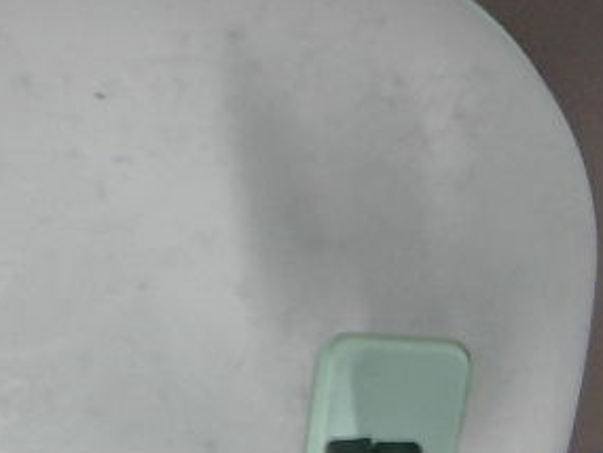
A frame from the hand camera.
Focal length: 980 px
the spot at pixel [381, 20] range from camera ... 6 inches
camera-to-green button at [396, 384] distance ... 6 inches
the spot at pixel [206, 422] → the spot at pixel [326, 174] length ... 2 inches
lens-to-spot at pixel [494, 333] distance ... 6 inches
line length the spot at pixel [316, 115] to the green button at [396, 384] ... 2 inches
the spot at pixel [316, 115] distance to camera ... 6 inches
